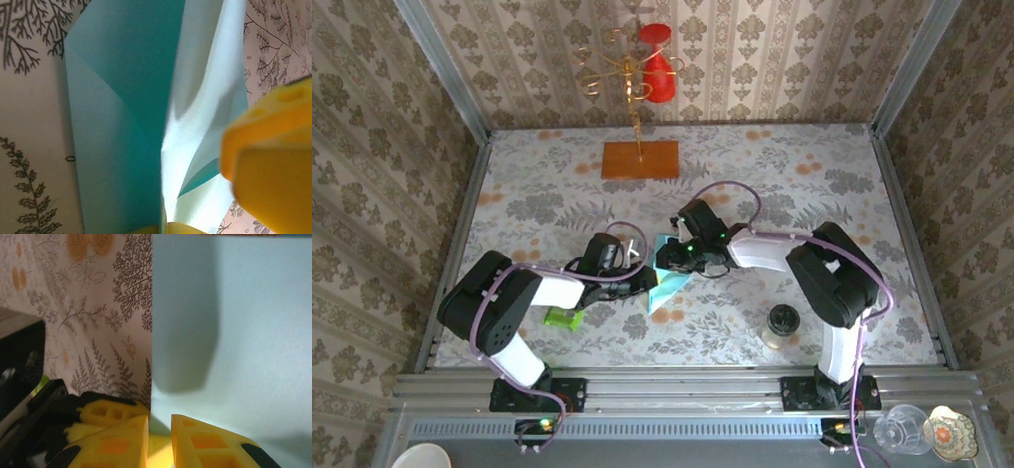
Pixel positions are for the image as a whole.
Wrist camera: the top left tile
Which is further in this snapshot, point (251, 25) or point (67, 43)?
point (251, 25)

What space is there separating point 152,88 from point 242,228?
10.4 centimetres

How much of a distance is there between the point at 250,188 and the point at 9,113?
0.191 feet

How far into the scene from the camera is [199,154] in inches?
4.51

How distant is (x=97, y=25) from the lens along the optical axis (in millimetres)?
80

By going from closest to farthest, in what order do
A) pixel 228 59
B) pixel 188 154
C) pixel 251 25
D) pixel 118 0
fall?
pixel 118 0 < pixel 188 154 < pixel 228 59 < pixel 251 25

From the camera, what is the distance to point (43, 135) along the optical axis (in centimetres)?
6.9

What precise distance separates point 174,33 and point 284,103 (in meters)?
0.048

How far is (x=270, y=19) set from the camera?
17.3cm

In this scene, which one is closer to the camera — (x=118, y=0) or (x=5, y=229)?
(x=5, y=229)

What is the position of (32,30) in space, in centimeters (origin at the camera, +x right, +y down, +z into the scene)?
(-3.0, -2.1, 6.7)

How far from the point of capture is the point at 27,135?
66 millimetres

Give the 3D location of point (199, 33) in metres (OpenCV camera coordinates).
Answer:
(0.018, -0.034, 0.114)

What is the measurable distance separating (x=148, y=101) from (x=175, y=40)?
2.7 centimetres

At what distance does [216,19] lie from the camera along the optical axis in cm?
12.3

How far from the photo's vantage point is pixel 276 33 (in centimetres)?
18.2

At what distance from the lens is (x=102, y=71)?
0.266 feet
